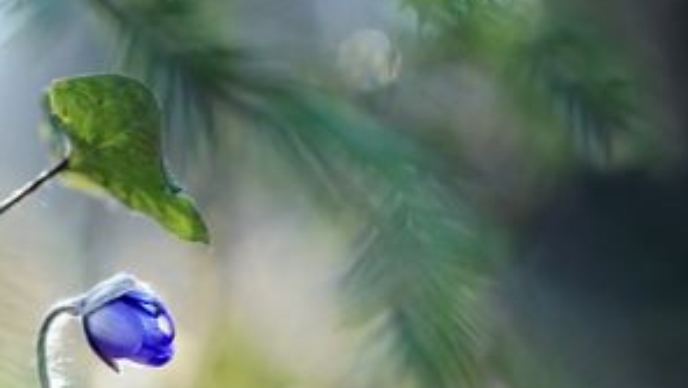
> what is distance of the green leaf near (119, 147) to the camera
About 16.4 inches.
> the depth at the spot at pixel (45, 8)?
About 20.1 inches.
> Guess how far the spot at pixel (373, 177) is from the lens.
About 20.8 inches.
